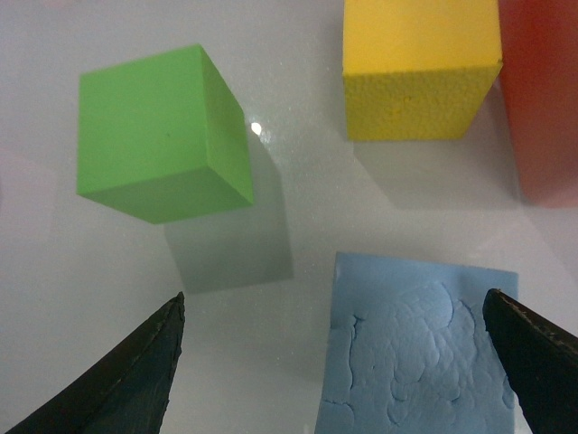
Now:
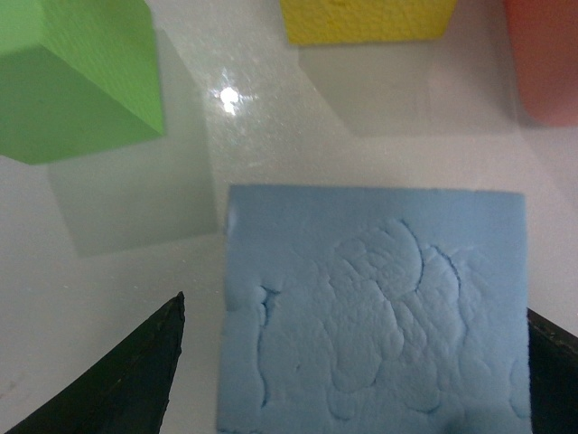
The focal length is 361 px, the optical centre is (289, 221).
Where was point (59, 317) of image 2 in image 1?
hidden
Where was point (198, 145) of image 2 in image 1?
[279, 212]
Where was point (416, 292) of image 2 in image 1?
[448, 327]
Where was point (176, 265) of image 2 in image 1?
[263, 302]
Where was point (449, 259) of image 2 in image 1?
[469, 309]
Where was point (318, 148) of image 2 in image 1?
[369, 217]
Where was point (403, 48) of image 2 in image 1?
[432, 144]
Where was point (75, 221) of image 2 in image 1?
[185, 267]
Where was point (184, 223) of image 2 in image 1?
[269, 271]
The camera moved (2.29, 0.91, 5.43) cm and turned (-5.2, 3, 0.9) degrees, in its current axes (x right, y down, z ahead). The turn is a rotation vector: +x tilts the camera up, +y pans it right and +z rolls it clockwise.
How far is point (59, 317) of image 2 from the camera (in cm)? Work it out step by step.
Match in image 1: hidden, so can't triangulate
Depth ≈ 15.6 cm
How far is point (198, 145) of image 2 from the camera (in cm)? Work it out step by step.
Match in image 1: (279, 212)
Lens distortion: small
Corrected for the turn = (279, 212) rotated by (5.2, -3, -0.9) degrees = (260, 179)
Disparity in x = 260 − 198 = 62 px
Pixels from centre = 260 − 289 = -29 px
Depth = (focal length × move right − pixels from centre × move ahead) / disparity = (361 × 2.29 − (-29) × 5.43) / 62 = (826.69 − (-157.47)) / 62 = 984.16 / 62 = 15.9 cm
